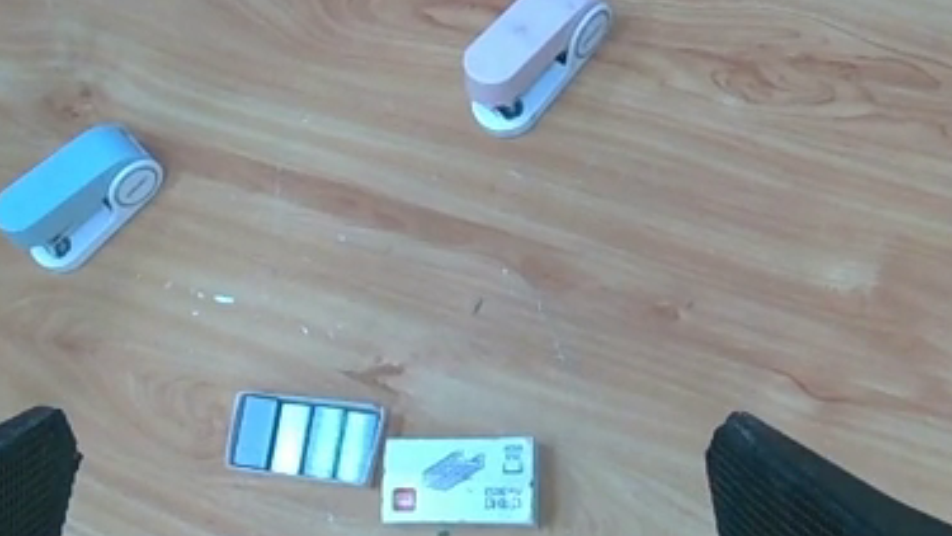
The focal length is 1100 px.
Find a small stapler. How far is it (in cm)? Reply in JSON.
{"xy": [85, 191], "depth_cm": 44.1}
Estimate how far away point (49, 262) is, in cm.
46.4
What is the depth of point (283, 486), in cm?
42.1
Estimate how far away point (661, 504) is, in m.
0.39
